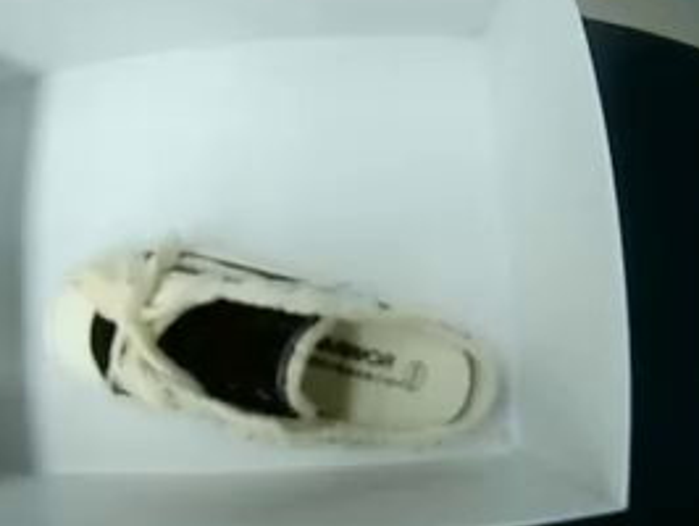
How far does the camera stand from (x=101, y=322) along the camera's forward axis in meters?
0.278

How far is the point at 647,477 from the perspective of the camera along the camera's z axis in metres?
0.336

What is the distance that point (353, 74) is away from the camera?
368 millimetres

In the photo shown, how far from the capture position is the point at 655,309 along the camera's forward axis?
0.356 m

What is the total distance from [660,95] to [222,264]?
1.175 feet

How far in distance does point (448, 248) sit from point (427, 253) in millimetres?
14

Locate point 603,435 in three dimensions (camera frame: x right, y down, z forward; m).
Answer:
(0.114, 0.073, 0.220)

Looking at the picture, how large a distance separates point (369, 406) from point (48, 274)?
231mm

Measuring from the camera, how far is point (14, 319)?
0.332m

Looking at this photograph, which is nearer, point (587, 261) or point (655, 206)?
point (587, 261)

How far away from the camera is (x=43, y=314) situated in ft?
1.094

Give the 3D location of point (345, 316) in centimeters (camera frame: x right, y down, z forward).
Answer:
(-0.2, 2.7, 27.8)

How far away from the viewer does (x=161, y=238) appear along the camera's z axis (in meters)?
0.345

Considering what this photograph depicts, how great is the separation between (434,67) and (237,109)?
0.138 metres

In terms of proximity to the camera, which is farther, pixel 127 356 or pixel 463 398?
pixel 463 398

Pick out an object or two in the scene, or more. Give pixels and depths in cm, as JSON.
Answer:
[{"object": "shoebox", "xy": [579, 235], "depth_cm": 24.8}]

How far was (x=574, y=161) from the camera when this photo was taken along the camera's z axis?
0.822 ft

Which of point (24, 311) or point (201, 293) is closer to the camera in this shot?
point (201, 293)
